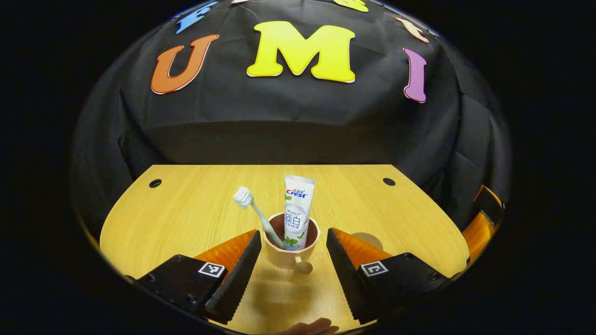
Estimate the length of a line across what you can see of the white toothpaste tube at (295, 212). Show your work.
True span ≈ 2.6 cm
Edges: (284, 212), (309, 212)
Apparent span = 309 - 284 = 25 px
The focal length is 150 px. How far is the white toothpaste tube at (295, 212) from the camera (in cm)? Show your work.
Depth = focal length * true span / apparent span = 150 * 2.6 / 25 = 15.6 cm
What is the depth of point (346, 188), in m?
0.38
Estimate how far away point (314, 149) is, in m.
0.46
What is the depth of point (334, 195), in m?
0.35
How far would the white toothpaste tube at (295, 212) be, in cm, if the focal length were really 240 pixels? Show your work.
Depth = focal length * true span / apparent span = 240 * 2.6 / 25 = 25.0 cm
